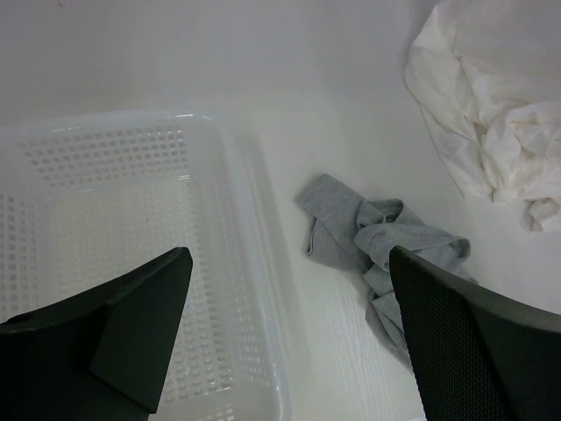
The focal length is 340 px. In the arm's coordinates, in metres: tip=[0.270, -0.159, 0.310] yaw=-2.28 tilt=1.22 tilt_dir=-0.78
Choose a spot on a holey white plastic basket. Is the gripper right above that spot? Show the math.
Holey white plastic basket: pixel (103, 192)
Where the gripper would land: (246, 299)
Offset right in the image ~ -0.177 m
Offset up in the image ~ 0.130 m
Image right, in the arm's axes = (cos(yaw), sin(yaw)) = (cos(-2.28), sin(-2.28)) = (-0.651, -0.759)
Image up, in the arm's axes = (-sin(yaw), cos(yaw)) = (0.759, -0.651)
Move = offset right * image right + offset up * image up = -0.177 * (-0.651, -0.759) + 0.130 * (0.759, -0.651) = (0.214, 0.050) m
New position = tip + move = (0.270, -0.159) + (0.214, 0.050) = (0.484, -0.109) m
Distance to move = sqrt(0.214**2 + 0.050**2) = 0.220 m
Lined up (within 0.02 m)? 0.220 >= 0.02, so no
